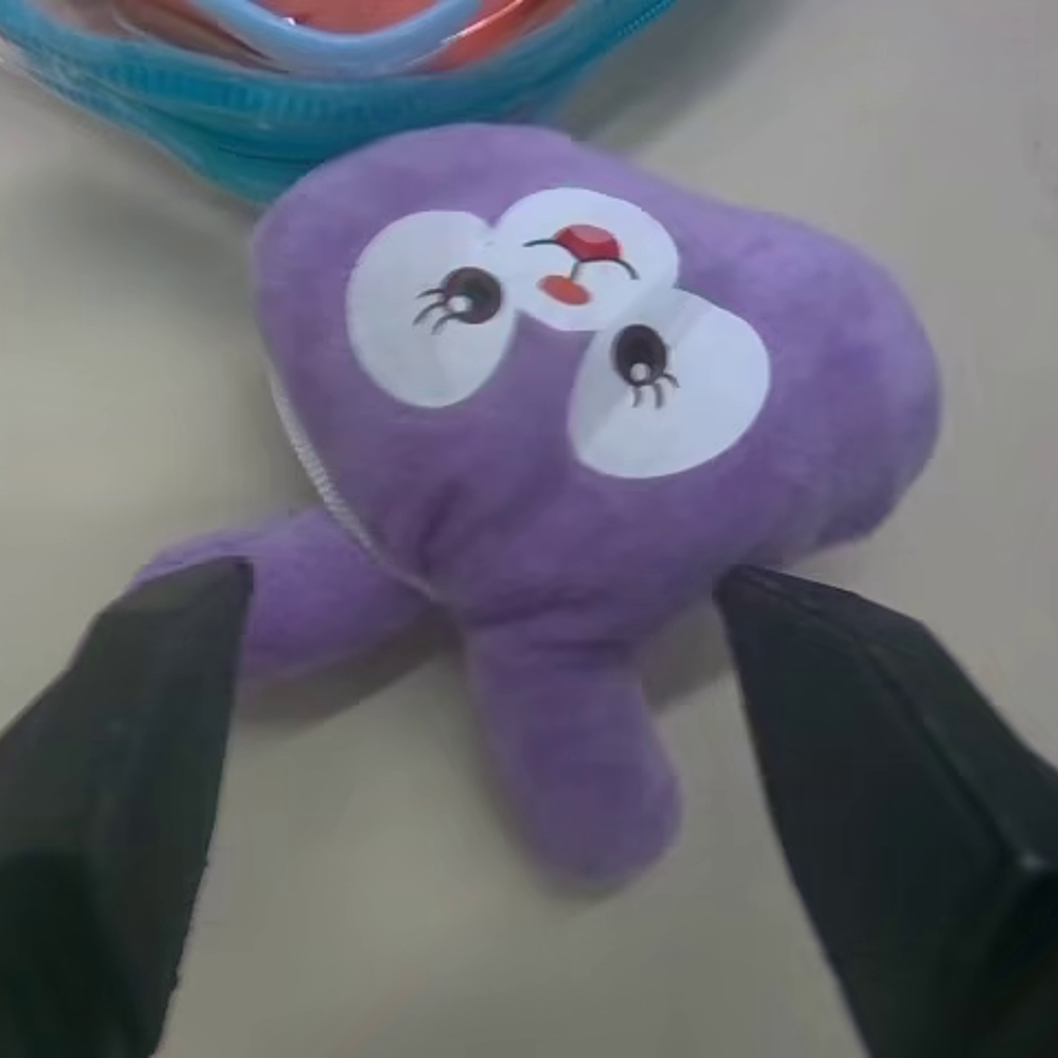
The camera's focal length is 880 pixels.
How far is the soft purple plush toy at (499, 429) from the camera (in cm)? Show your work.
True size: about 7.2 cm
Edge pixels: (257, 276), (723, 570)
Apparent size = sqrt((723 - 257)^2 + (570 - 276)^2) = 551 px
Depth = focal length * true size / apparent size = 880 * 7.2 / 551 = 11.5 cm
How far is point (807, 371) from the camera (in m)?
0.110
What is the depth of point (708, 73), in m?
0.160
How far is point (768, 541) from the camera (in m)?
0.110
